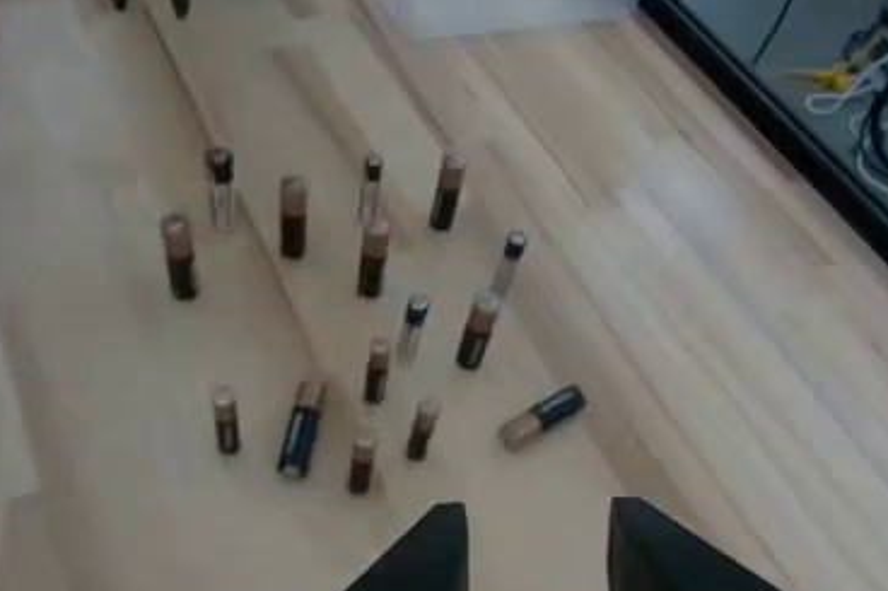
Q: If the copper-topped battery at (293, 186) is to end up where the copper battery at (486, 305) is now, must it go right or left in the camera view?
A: right
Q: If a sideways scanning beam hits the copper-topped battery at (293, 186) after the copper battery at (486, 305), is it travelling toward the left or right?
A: left
